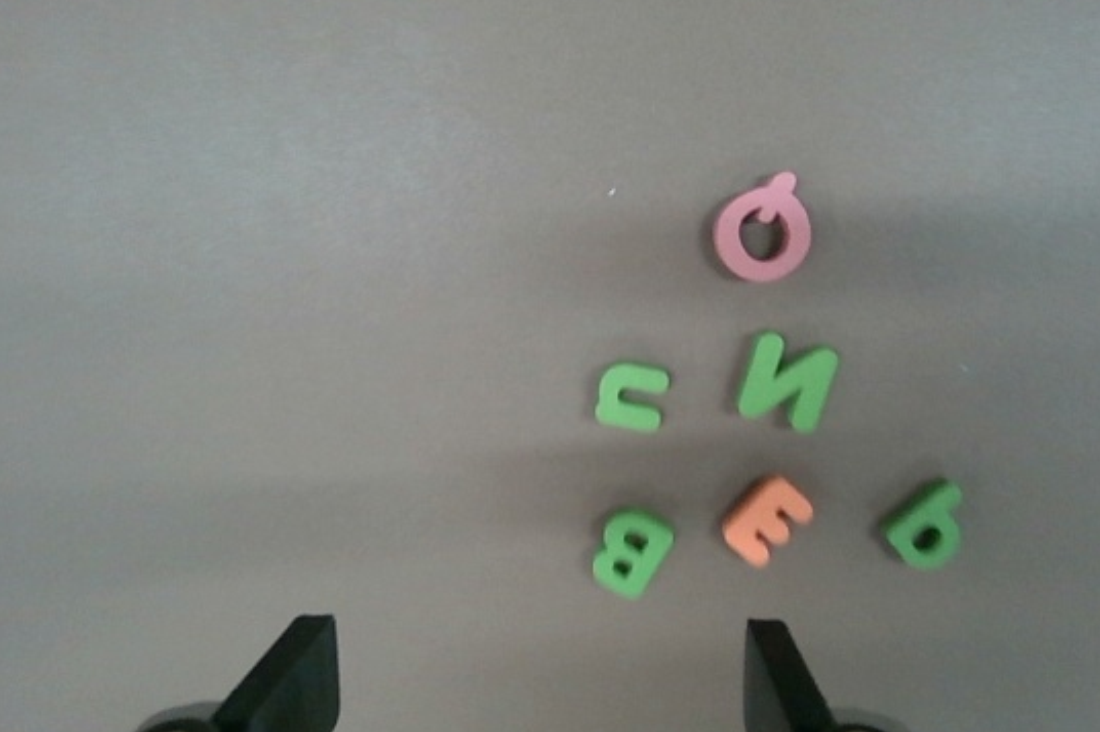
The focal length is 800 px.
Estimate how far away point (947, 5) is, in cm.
27.0
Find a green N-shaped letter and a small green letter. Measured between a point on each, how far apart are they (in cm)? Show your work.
Green N-shaped letter: at (772, 382), depth ≈ 28.9 cm
Small green letter: at (922, 532), depth ≈ 30.7 cm
Gap across the image ≈ 8.5 cm
Depth gap = 30.7 − 28.9 = 1.8 cm
Distance = √(gap across the image² + depth gap²) = √(8.5² + 1.8²) = 8.7 cm
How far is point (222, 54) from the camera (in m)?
0.271
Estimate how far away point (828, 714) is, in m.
0.119
